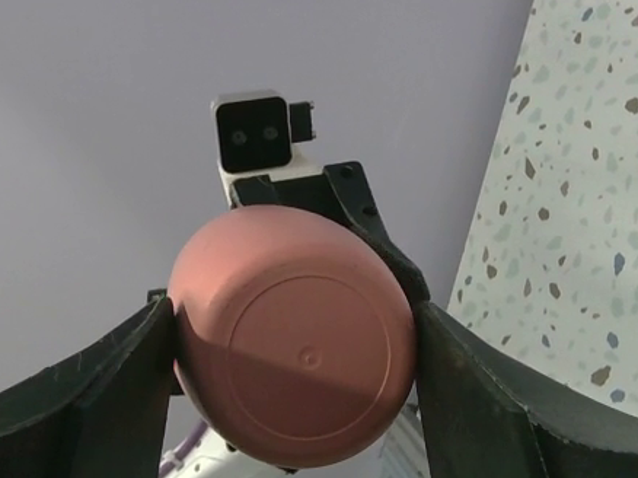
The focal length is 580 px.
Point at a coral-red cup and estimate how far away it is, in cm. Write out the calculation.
Location: (297, 360)
Endpoints: (182, 348), (413, 320)
Size in the image = √((413 - 182)² + (348 - 320)²) = 233 px
Physical size ≈ 5.4 cm
Depth = focal length · physical size / size in the image = 580 · 5.4 / 233 = 13.4 cm
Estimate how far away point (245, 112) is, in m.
0.322
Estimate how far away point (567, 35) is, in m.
0.668
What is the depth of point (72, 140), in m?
0.663
